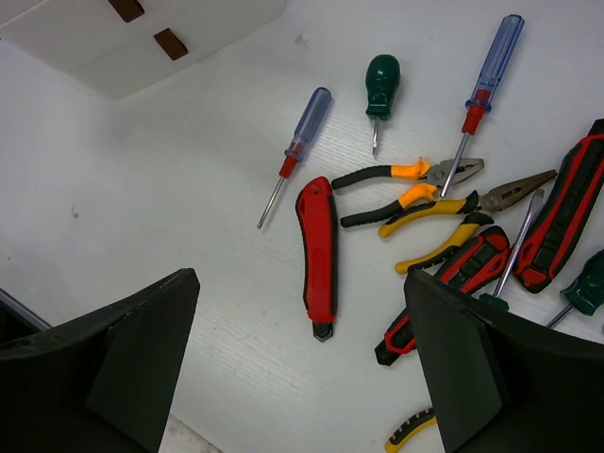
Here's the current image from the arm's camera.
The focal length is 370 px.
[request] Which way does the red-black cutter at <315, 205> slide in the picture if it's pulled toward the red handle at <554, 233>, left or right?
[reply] right
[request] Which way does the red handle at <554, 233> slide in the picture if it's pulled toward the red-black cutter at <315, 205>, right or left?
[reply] left
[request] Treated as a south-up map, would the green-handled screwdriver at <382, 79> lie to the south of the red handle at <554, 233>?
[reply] yes
